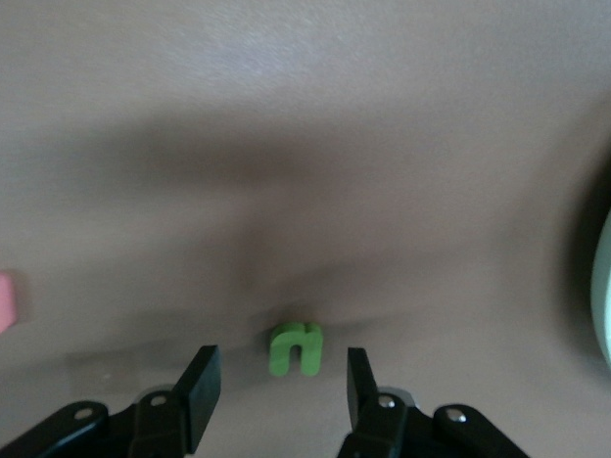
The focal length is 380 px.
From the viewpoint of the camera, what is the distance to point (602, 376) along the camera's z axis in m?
0.204

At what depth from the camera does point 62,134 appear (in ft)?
0.464

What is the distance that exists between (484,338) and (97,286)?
18.3 centimetres

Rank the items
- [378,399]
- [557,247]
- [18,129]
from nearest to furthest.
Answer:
[378,399] < [18,129] < [557,247]

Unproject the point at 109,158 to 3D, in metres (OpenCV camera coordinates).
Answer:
(-0.075, -0.027, 0.146)

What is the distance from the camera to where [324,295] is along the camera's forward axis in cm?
17.2

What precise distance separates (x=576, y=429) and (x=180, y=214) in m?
0.247

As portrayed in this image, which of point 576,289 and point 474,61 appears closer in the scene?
point 474,61

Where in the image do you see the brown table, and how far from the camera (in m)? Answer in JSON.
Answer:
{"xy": [308, 139], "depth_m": 0.151}

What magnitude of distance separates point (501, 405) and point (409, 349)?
0.224 ft

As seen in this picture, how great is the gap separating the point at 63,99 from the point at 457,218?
16.5cm

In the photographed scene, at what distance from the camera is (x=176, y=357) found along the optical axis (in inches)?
6.86

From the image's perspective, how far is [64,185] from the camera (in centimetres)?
14.7

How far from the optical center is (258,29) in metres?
0.138

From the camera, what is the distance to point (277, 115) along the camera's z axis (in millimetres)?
147

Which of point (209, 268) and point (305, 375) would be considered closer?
point (209, 268)

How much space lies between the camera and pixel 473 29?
0.145 meters

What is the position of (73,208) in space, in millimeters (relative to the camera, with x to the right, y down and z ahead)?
(-91, -8, 150)
